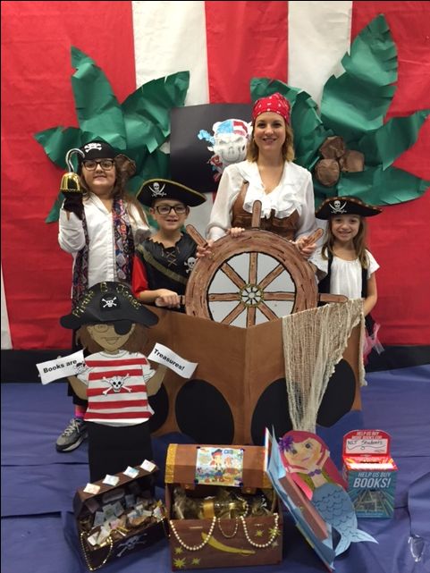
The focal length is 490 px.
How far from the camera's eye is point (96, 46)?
6.57 ft

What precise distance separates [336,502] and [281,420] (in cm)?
30

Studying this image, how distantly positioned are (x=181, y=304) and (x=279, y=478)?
2.06ft

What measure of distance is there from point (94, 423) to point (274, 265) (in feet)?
2.58

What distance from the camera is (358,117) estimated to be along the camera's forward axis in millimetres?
1755

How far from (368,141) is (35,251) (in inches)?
65.5

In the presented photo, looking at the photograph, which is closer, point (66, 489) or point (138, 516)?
point (138, 516)

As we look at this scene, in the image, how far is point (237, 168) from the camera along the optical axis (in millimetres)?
1771

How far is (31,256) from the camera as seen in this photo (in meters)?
2.51

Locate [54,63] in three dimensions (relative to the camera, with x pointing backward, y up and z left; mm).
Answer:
(-2090, 944, 680)

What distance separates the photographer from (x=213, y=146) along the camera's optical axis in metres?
1.92

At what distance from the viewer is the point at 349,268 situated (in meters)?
1.70

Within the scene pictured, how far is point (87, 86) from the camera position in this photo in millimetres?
1936

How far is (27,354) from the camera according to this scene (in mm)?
2646

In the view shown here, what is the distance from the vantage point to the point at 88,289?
1.70 m

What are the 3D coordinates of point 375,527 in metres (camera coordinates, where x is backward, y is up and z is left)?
(-1.57, -0.77, -0.51)

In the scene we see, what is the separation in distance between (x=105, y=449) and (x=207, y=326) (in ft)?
1.78

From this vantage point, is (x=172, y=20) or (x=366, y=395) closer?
(x=366, y=395)

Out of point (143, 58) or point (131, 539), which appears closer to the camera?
point (131, 539)

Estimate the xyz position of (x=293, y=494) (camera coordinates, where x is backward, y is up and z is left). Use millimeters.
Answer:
(-1369, -576, -218)

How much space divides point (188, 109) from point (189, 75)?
148 millimetres
